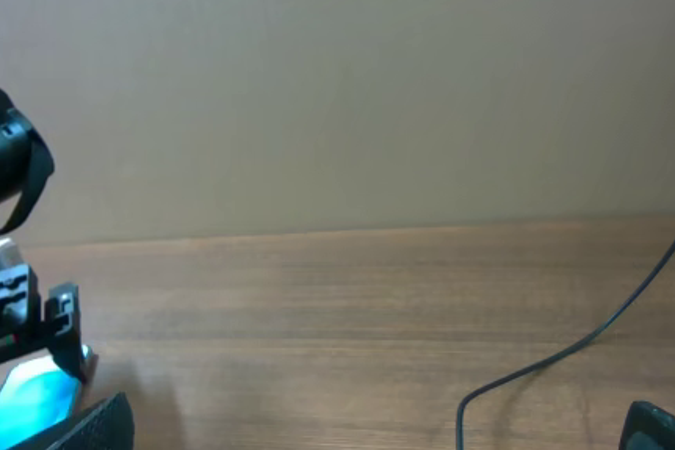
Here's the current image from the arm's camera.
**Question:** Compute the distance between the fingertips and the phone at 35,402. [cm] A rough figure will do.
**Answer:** Roughly 42 cm

